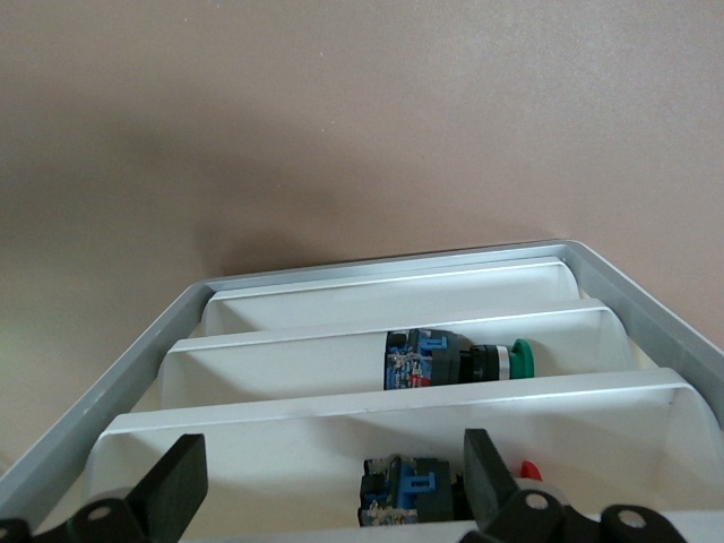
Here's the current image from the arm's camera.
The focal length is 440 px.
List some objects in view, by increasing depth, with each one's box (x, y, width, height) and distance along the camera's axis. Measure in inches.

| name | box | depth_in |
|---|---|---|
| gray storage rack | [0, 240, 724, 288] | 6.5 |
| white plastic bin | [86, 369, 638, 168] | 7.0 |
| white plastic bin | [160, 300, 477, 108] | 9.3 |
| white plastic bin | [201, 257, 378, 79] | 11.7 |

